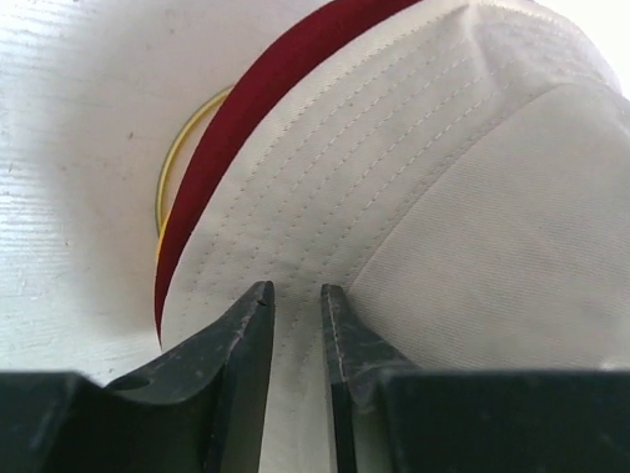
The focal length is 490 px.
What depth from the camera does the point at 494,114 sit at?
140 millimetres

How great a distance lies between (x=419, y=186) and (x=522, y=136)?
3.2 centimetres

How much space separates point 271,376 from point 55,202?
0.146 m

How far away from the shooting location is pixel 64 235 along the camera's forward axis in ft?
0.781

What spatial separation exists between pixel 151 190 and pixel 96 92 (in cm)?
5.6

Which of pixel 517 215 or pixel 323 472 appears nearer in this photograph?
pixel 517 215

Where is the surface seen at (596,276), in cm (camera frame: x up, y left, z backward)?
(-1.0, -7.3, -12.6)

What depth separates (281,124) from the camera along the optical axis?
0.141m

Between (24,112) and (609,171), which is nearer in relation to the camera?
(609,171)

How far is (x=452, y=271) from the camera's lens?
0.134 m

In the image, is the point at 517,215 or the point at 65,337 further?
the point at 65,337

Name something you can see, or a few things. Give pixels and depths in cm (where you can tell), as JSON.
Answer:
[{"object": "cream brim", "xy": [297, 292], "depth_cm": 15.0}, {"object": "dark red hat", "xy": [288, 61], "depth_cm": 14.5}, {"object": "gold wire ring", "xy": [176, 161]}]

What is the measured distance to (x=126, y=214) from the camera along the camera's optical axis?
25.5cm

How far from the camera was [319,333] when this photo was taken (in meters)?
0.151

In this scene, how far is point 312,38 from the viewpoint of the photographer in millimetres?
145

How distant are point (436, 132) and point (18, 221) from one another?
0.191 meters

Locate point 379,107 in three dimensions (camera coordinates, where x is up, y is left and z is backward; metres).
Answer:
(0.037, -0.019, -0.142)

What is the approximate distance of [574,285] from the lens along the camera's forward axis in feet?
0.416
